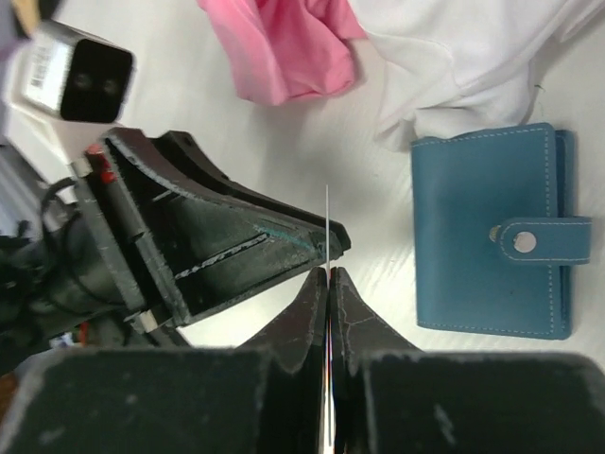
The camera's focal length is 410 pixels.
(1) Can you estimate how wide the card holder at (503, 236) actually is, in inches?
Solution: Around 3.3 in
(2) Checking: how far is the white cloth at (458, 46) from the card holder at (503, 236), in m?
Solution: Around 0.093 m
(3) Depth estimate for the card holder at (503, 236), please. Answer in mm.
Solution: Around 184 mm
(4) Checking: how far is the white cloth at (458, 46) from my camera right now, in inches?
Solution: Around 7.7 in
